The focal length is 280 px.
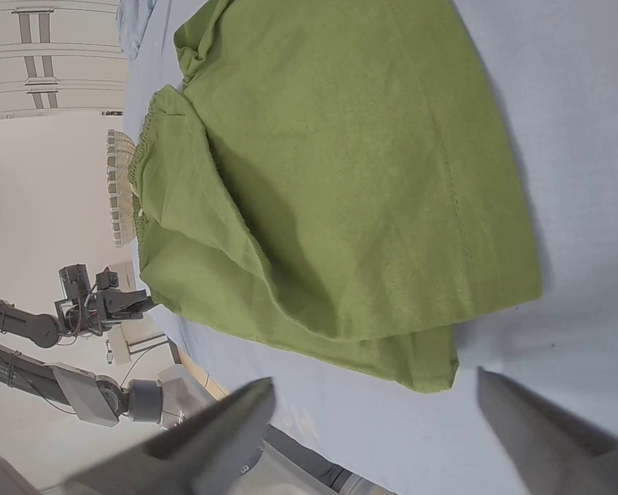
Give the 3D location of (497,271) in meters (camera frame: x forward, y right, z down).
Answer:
(0.073, 0.059, 0.008)

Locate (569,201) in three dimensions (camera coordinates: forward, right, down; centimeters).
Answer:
(5.7, 7.5, -1.4)

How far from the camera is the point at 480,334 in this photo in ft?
0.279

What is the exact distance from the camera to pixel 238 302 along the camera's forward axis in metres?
0.194

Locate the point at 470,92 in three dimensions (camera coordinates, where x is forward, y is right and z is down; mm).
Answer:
(70, 49, -50)

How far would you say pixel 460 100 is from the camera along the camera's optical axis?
0.073m

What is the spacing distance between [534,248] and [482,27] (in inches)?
3.09

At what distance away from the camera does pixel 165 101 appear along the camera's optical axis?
301 millimetres

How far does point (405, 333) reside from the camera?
0.312ft

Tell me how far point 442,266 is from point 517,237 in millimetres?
26

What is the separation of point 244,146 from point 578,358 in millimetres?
193

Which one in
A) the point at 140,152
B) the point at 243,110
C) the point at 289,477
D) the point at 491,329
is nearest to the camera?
the point at 491,329

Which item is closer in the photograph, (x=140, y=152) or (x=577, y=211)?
(x=577, y=211)

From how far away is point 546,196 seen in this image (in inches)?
2.46

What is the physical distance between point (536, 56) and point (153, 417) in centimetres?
67.1

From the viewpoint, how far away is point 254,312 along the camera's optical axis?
0.584ft

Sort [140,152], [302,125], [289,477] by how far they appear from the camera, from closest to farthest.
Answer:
[302,125] < [289,477] < [140,152]

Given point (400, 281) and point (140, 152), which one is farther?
point (140, 152)

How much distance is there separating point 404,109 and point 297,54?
0.078 metres

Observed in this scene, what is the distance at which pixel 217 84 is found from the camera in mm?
195

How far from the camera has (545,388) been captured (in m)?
0.066

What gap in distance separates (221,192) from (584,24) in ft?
0.618
